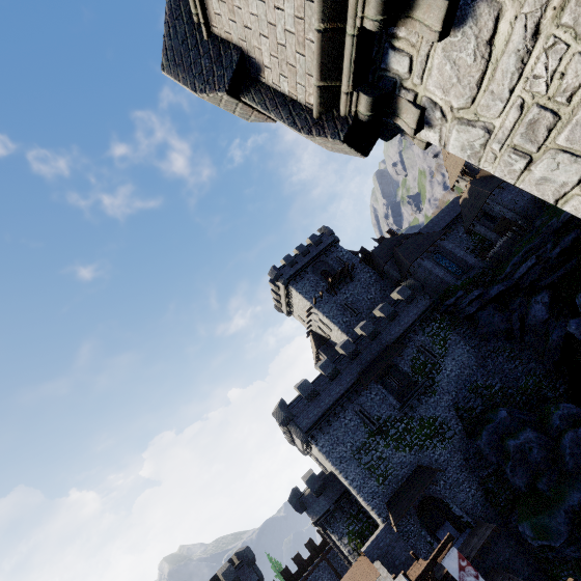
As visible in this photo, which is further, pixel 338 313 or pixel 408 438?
pixel 338 313

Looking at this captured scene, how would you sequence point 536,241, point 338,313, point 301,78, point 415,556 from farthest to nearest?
point 338,313 > point 536,241 > point 415,556 > point 301,78

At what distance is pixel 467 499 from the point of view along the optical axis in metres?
27.8

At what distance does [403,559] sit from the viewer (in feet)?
85.2

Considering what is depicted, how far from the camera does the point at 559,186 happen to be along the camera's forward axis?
337 centimetres

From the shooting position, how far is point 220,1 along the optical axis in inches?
180

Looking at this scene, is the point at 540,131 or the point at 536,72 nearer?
the point at 536,72

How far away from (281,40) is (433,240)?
40.2 metres

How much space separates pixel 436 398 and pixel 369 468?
357 inches

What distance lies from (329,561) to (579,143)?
47.4 m

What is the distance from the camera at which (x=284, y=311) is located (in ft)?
176

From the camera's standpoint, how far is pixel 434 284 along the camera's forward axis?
38.7 metres

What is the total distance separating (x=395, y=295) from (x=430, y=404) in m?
11.6

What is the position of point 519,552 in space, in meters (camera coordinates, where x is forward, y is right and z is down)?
(25.95, 17.50, 20.09)

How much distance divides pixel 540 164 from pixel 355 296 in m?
41.2

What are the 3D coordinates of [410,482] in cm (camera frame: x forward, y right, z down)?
(2838, 1014, 1633)

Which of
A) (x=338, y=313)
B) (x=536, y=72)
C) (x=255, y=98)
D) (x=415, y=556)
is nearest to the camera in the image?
(x=536, y=72)

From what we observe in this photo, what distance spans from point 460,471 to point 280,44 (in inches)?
1345

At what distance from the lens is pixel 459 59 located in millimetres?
3265

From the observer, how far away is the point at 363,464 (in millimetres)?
29409

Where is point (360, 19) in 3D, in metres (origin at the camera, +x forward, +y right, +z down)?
(3.35, 0.69, -2.68)

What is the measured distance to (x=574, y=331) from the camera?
1102 inches

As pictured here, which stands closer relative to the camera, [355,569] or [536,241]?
[355,569]
